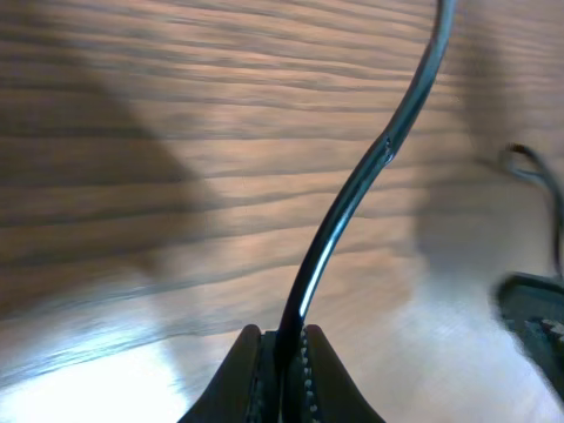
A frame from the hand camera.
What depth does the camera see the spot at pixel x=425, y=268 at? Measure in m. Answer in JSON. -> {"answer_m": 0.209}
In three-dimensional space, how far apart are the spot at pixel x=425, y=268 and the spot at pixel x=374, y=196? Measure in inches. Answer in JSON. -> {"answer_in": 2.4}
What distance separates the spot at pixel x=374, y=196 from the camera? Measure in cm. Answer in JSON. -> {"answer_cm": 17.6}
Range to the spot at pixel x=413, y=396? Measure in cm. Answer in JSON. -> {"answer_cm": 21.0}
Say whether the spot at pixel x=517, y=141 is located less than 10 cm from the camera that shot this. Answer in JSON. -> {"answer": false}
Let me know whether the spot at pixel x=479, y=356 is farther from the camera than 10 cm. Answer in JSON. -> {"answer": true}
